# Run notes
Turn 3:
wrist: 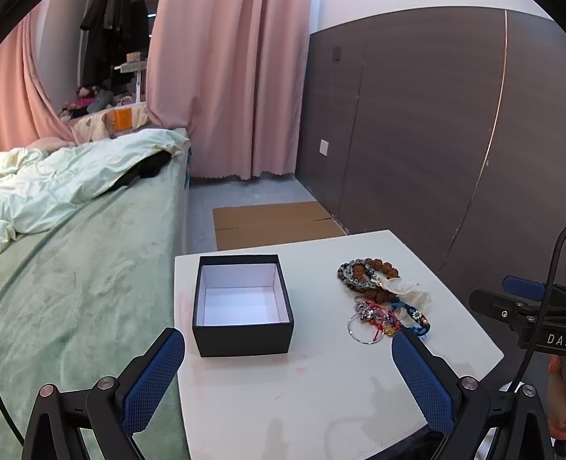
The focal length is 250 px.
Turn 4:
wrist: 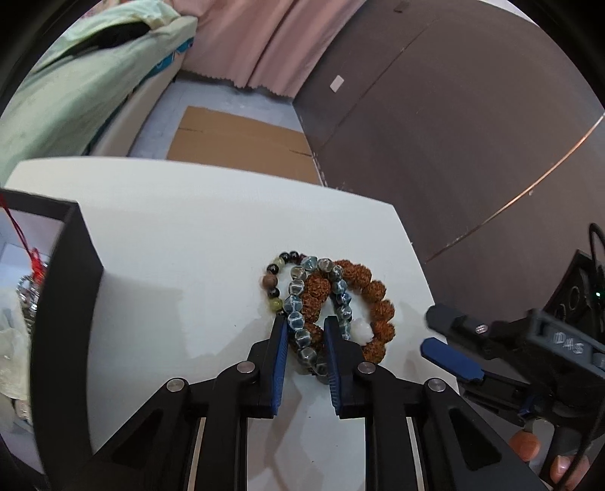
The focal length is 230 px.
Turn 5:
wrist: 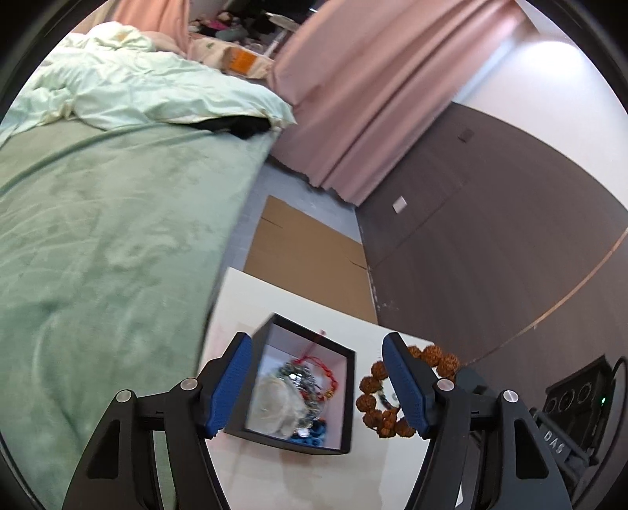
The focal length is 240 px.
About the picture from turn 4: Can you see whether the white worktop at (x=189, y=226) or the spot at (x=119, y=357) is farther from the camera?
Farther: the white worktop at (x=189, y=226)
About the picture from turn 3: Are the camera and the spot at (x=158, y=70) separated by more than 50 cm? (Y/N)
Y
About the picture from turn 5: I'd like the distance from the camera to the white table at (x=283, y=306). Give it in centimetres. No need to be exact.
Depth: 31 cm.
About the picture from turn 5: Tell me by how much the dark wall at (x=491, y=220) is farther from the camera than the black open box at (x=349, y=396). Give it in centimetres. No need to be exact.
My estimate is 56 cm.
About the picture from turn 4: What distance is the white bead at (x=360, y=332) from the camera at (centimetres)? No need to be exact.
The depth is 15 cm.
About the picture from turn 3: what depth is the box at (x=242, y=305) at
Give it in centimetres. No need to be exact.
Its depth is about 32 cm.
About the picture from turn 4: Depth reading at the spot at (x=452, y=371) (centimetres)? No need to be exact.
Roughly 14 cm from the viewpoint.
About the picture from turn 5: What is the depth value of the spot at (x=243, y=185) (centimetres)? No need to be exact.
Around 45 cm.
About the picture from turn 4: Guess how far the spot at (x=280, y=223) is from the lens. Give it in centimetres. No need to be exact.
The spot at (x=280, y=223) sits about 18 cm away.
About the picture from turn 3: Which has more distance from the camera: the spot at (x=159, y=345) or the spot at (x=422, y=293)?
My answer is the spot at (x=422, y=293).
